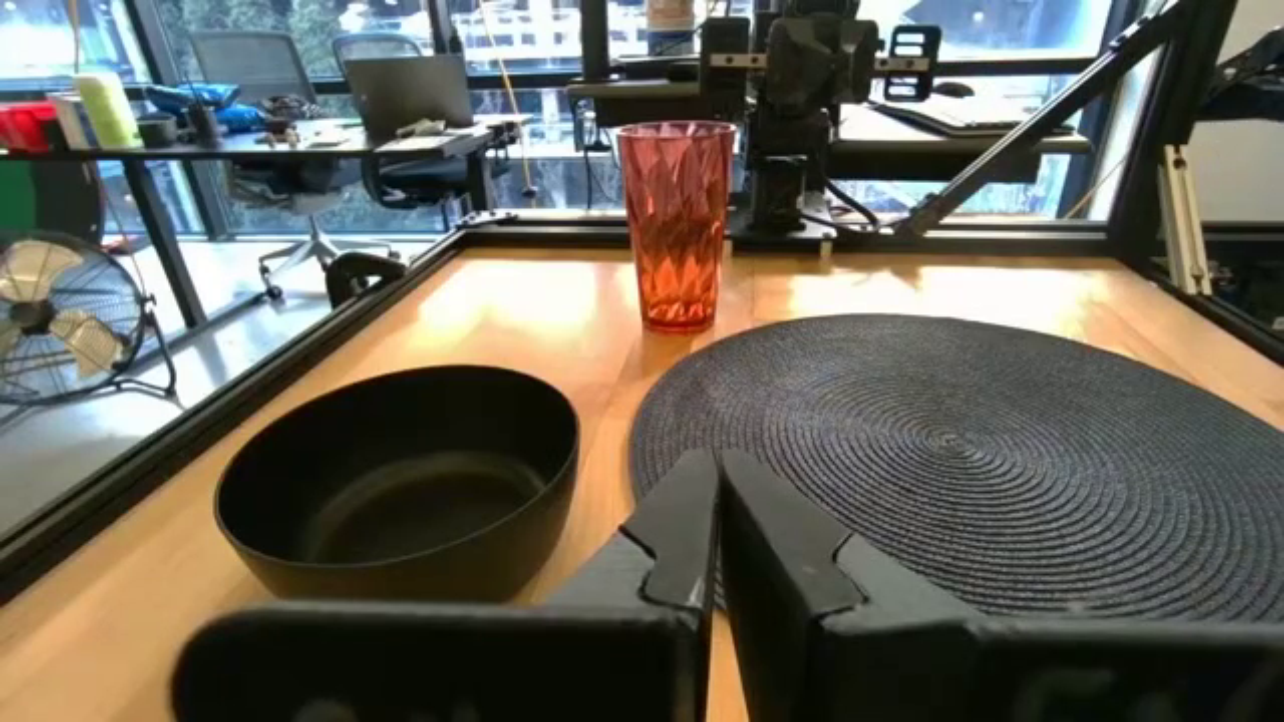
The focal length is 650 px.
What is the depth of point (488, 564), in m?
0.244
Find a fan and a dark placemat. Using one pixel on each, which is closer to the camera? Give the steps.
Fan: pixel (77, 317), depth ~ 188.0 cm
Dark placemat: pixel (1058, 480), depth ~ 33.6 cm
Depths: 33.6 < 188.0
Answer: dark placemat
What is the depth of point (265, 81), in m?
2.953
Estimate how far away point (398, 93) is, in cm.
207.3
